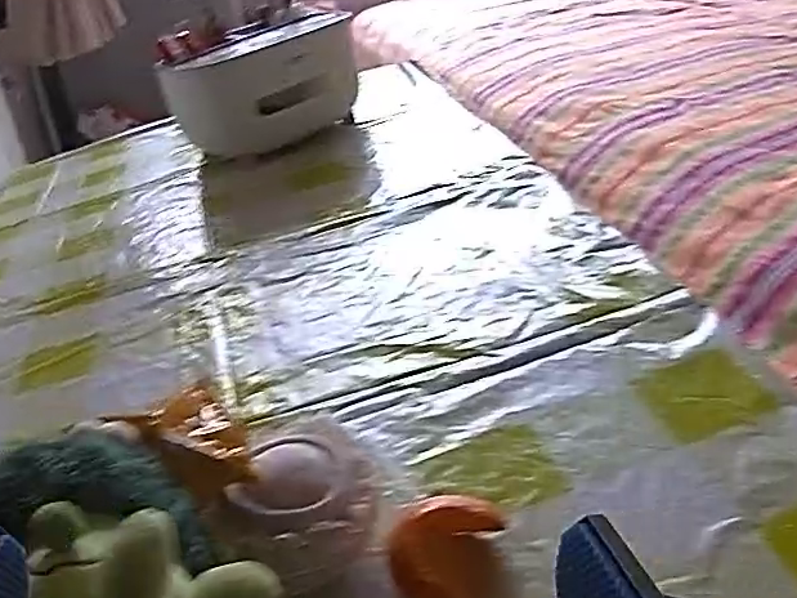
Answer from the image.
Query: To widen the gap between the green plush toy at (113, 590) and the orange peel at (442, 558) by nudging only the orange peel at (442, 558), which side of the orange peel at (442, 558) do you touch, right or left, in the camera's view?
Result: left
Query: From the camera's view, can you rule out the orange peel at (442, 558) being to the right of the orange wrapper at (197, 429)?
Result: no
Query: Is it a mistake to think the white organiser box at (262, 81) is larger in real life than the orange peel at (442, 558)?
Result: no
